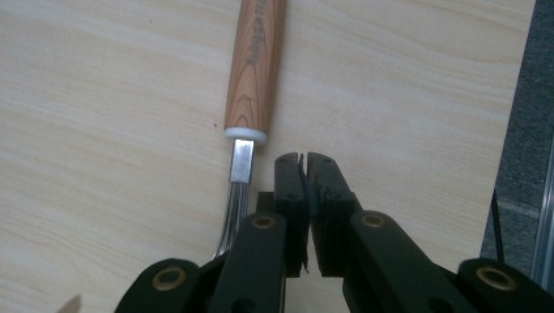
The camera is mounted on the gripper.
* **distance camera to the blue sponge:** not in this picture
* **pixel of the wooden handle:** (254,67)
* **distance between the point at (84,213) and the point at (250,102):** 11.2 cm
